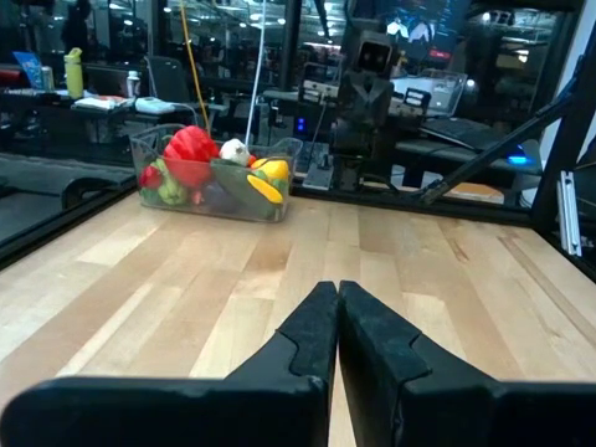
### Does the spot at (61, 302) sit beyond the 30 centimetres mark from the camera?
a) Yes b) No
a)

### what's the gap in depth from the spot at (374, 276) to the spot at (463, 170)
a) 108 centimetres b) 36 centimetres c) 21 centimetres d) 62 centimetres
c)

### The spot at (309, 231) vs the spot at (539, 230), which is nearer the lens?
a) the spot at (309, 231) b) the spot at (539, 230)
a)

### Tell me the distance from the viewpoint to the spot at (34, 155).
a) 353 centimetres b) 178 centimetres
a)

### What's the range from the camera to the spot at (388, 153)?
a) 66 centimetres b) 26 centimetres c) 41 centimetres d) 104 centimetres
d)

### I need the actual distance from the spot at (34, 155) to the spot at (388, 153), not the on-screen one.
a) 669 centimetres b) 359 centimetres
b)

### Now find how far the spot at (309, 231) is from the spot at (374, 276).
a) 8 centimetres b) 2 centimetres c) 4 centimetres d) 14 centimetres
d)

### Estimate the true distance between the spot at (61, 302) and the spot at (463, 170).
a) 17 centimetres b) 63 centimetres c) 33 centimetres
b)

